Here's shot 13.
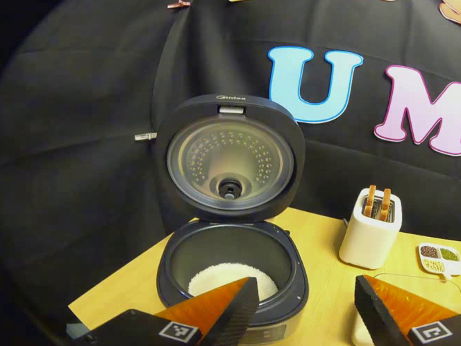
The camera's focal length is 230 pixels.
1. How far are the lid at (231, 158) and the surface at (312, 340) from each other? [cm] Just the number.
38.9
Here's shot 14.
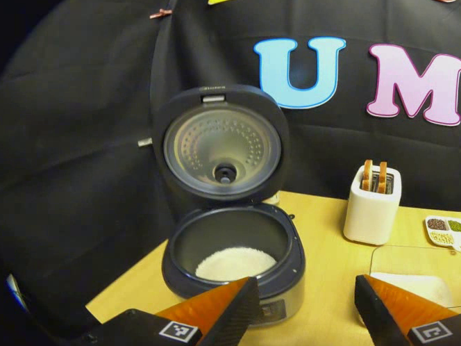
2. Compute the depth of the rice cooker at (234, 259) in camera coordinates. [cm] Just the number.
42.1
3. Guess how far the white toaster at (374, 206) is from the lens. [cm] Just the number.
40.1
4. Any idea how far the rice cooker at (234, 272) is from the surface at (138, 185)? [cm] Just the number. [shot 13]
69.7
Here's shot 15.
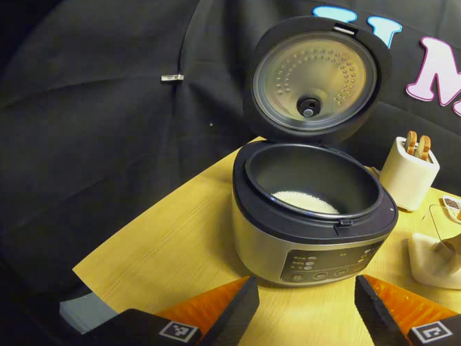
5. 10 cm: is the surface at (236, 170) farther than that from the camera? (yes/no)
Yes.
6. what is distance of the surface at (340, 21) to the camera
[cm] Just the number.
20.8
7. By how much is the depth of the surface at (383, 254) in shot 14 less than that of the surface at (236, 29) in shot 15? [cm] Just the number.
31.4
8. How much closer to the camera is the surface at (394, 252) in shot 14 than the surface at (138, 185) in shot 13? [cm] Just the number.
54.6
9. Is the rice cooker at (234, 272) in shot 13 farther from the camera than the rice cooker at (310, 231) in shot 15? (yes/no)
Yes.
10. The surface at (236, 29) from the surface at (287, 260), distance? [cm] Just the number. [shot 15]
89.4
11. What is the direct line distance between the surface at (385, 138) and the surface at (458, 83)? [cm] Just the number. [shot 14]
37.4
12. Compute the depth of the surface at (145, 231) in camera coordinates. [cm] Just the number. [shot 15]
37.3
